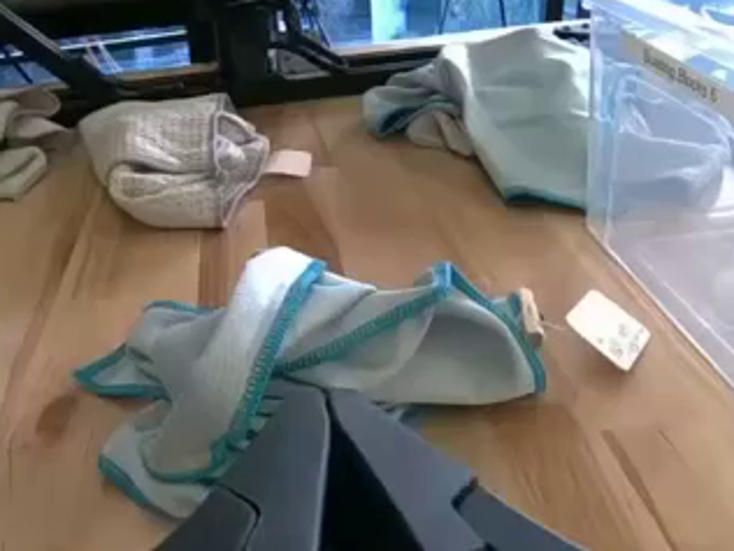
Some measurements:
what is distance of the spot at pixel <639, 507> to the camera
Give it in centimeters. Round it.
Roughly 30 centimeters from the viewpoint.
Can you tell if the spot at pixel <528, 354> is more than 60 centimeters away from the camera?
No.
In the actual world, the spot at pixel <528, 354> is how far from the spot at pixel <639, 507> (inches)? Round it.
approx 3 inches
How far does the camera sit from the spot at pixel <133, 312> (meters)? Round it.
That's 0.43 meters.
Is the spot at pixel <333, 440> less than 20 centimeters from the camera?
Yes.
